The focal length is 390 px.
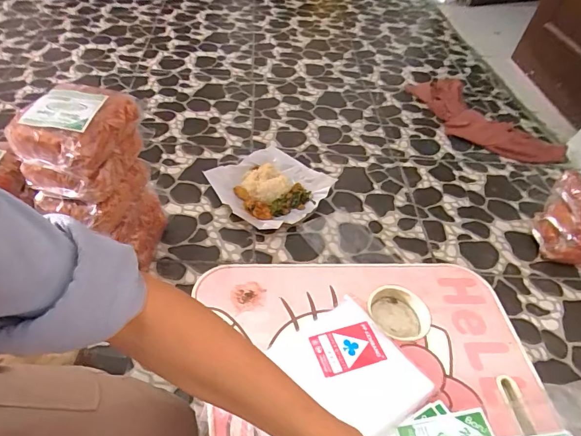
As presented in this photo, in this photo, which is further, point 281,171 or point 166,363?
point 281,171

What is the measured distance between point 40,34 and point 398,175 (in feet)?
3.85

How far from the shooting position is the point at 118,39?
4.078 feet

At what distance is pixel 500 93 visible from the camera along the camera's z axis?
4.345 ft

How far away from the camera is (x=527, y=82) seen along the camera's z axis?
4.408 feet

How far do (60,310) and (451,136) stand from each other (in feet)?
3.69

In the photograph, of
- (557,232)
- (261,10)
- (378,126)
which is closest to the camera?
(557,232)

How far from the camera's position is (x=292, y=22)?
4.821 feet

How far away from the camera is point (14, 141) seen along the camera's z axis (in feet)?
1.58

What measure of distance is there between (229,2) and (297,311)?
1407 mm

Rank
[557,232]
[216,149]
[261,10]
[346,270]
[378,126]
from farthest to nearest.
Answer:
[261,10] → [378,126] → [216,149] → [557,232] → [346,270]

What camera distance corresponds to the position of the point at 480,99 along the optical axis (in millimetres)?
1275

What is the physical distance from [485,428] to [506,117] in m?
1.10

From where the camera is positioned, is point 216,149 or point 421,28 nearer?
point 216,149

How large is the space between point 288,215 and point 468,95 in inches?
30.98

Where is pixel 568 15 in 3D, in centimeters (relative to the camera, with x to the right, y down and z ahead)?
(82.9, -60.6, 124.2)

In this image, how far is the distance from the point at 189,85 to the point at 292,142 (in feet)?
1.24

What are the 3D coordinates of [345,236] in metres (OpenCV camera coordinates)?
(0.119, 0.041, 0.877)

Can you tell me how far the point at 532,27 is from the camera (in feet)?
4.49

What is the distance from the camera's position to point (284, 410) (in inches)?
10.93

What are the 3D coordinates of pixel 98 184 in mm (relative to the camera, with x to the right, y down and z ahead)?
(-277, -48, 537)

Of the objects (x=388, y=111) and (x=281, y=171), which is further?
(x=388, y=111)

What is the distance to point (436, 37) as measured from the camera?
1518mm
